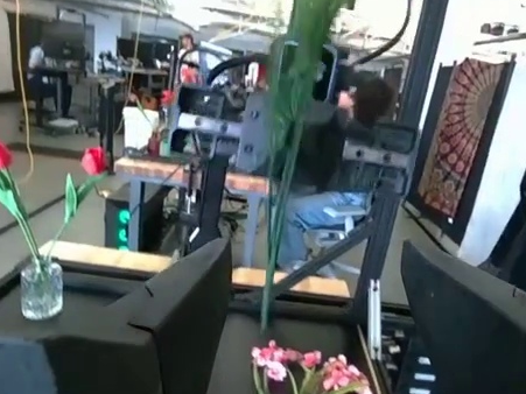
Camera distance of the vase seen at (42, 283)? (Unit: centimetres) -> About 68.0 centimetres
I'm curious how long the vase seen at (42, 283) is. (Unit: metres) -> About 0.112 metres
